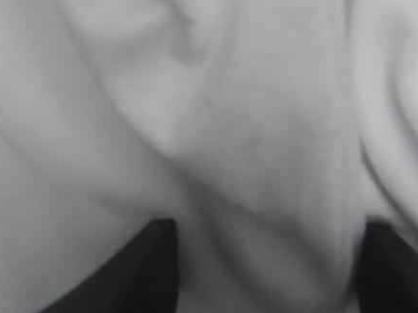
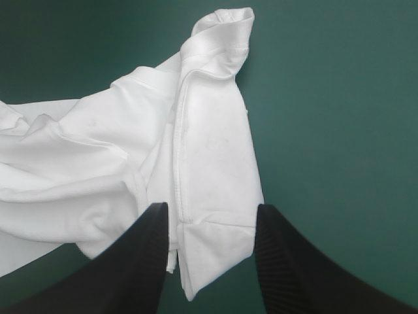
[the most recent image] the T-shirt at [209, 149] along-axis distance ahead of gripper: 14.3 centimeters.
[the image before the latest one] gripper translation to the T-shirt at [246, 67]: Left 0.5 centimeters, up 5.0 centimeters, back 0.0 centimeters.
